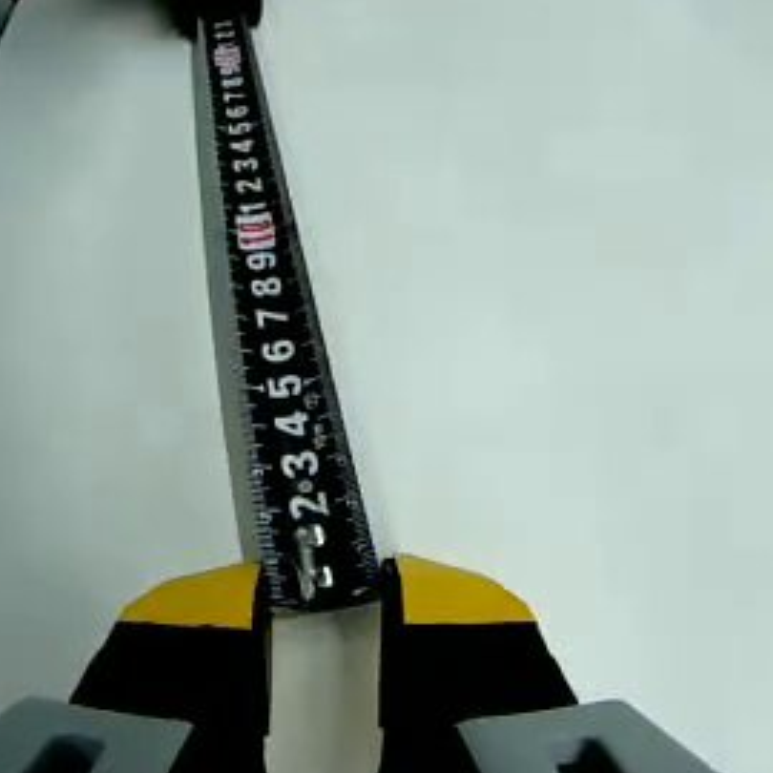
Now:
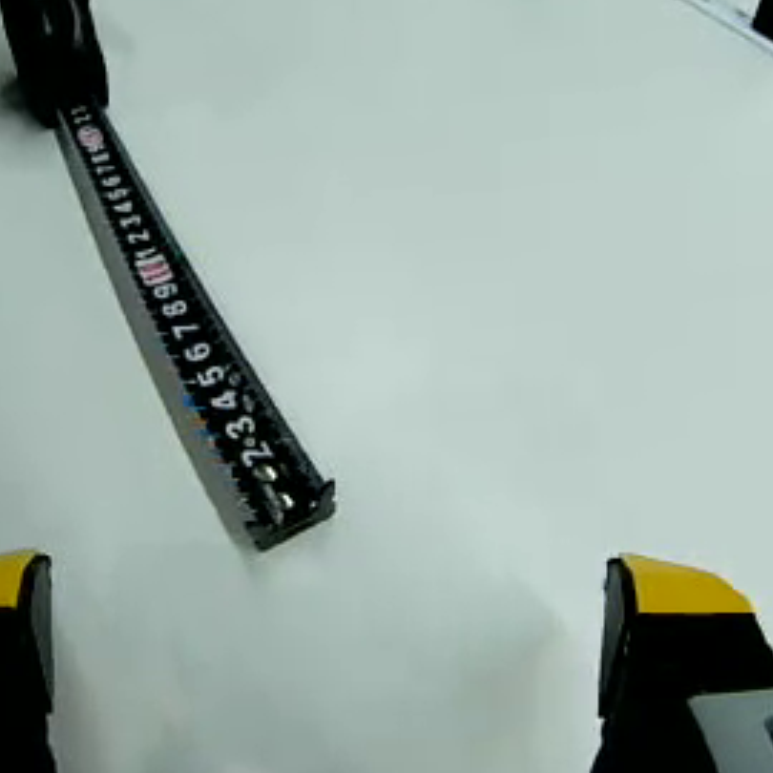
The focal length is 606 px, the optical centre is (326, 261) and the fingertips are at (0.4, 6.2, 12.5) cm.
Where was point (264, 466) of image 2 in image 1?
[313, 524]
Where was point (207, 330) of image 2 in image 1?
[297, 326]
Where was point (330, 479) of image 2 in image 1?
[385, 561]
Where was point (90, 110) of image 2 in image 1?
[235, 26]
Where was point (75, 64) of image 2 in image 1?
out of view
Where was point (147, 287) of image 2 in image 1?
[241, 252]
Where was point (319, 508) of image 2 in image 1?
[362, 597]
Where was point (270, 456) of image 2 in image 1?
[324, 514]
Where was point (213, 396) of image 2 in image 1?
[279, 414]
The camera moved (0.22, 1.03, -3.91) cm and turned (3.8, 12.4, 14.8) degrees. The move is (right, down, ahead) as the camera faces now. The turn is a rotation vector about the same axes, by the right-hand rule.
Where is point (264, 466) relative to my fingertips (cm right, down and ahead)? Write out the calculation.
In image 1: (313, 524)
Lens distortion: large, but it mostly cancels out here
Corrected for the turn = (313, 524) rotated by (-3.8, -12.4, -14.8) degrees = (255, 589)
Parallax in y = 589 - 466 = 123 px
Pixels from centre = 589 - 261 = 328 px
Depth = (focal length * move down - pixels from centre * move ahead) / parallax = (606 * 1.03 - 328 * (-3.91)) / 123 = (624.18 - (-1282.48)) / 123 = 1906.66 / 123 = 15.5 cm
Right of the camera ~ -1.6 cm
Down from the camera ~ 5.4 cm
From the fingertips = (right, down, depth) - fingertips = (-1.6, 5.4, 15.5) - (0.4, 6.2, 12.5) = (-2.0, -0.8, 3.0) cm
Would closing now pinch that exact spot? no
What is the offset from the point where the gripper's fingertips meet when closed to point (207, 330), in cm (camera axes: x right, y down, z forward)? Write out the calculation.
In image 1: (297, 326)
Lens distortion: small
Corrected for the turn = (297, 326) rotated by (-3.8, -12.4, -14.8) degrees = (187, 392)
Parallax in y = 392 - 330 = 62 px
Pixels from centre = 392 - 261 = 131 px
Depth = (focal length * move down - pixels from centre * move ahead) / parallax = (606 * 1.03 - 131 * (-3.91)) / 62 = (624.18 - (-512.21)) / 62 = 1136.39 / 62 = 18.3 cm
Right of the camera = (x - centre x) * depth / focal length = (207 - 326) * 18.3 / 606 = -3.6 cm
Down from the camera = (y - centre y) * depth / focal length = (330 - 261) * 18.3 / 606 = 2.1 cm
From the fingertips = (right, down, depth) - fingertips = (-3.6, 2.1, 18.3) - (0.4, 6.2, 12.5) = (-4.0, -4.1, 5.8) cm
Would closing now pinch that exact spot? no
